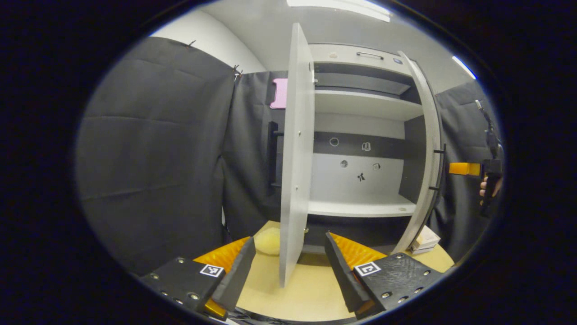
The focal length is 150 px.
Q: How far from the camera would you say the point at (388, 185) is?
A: 61.6 cm, roughly.
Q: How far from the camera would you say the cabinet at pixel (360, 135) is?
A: 63.4 cm, roughly.
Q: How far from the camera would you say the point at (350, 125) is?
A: 64.2 cm, roughly.
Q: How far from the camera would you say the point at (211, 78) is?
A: 80.5 cm, roughly.
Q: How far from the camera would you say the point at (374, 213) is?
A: 40.7 cm, roughly.
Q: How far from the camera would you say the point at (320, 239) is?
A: 54.9 cm, roughly.
